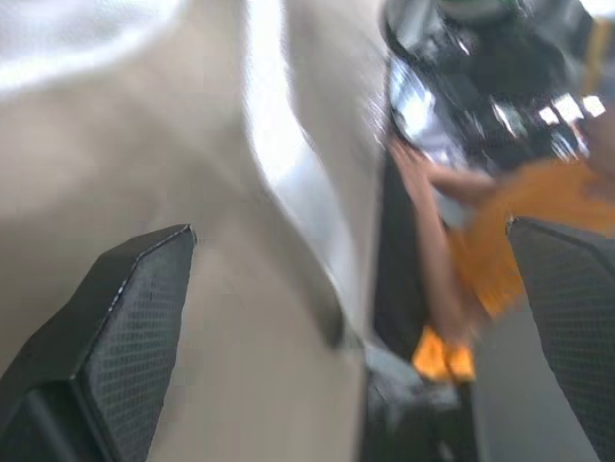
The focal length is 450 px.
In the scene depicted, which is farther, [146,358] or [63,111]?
[63,111]

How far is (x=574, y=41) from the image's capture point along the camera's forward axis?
27.1 centimetres

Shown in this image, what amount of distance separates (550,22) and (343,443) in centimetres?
26.7

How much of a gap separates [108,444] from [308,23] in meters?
0.269

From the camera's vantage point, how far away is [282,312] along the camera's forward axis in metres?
0.150

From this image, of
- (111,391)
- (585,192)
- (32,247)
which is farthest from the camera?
(585,192)

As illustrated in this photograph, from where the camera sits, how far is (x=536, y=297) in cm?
9.0

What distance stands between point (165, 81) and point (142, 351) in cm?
10.5

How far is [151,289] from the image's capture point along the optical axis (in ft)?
0.262

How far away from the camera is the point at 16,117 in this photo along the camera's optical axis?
0.102 m

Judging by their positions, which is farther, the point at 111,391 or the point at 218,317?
the point at 218,317

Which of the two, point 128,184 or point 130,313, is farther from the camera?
point 128,184

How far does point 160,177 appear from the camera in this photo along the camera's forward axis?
0.132 m

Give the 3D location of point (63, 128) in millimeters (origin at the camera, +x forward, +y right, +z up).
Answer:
(112, -61, 26)

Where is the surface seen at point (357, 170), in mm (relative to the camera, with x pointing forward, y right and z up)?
(252, 28, 34)

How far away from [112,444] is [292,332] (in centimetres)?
8.9

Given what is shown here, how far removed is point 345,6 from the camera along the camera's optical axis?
1.179 ft

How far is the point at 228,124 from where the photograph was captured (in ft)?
0.555

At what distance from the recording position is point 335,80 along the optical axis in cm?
27.9

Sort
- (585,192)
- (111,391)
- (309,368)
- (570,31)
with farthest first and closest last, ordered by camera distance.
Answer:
(585,192)
(570,31)
(309,368)
(111,391)

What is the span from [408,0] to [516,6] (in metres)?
0.071

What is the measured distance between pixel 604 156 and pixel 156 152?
97.1 cm

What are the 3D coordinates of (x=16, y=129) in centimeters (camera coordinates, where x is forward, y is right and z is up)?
(10.2, -6.6, 2.3)
